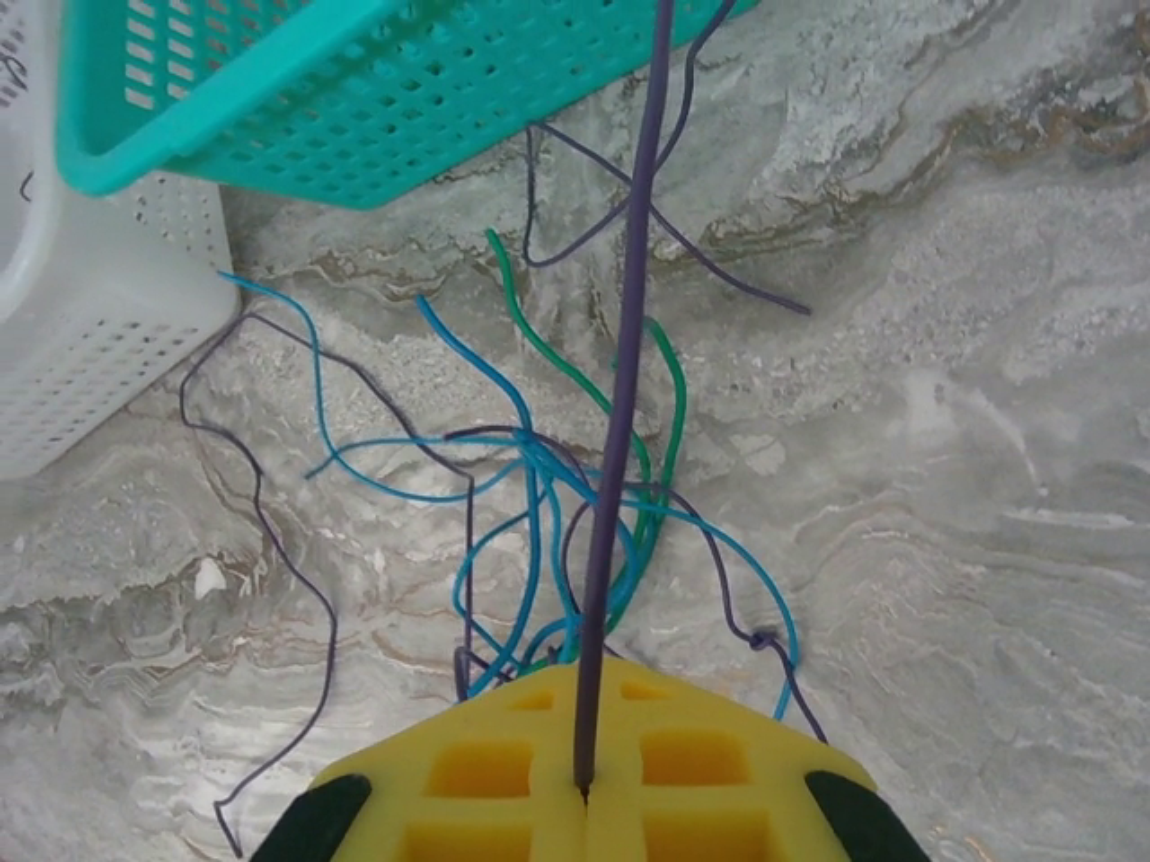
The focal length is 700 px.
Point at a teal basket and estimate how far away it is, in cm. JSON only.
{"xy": [342, 103], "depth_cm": 21.3}
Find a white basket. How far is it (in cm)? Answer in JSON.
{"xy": [114, 291], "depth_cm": 27.0}
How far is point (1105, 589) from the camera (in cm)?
16.2
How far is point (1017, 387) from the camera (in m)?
0.178
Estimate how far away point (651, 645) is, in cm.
21.2
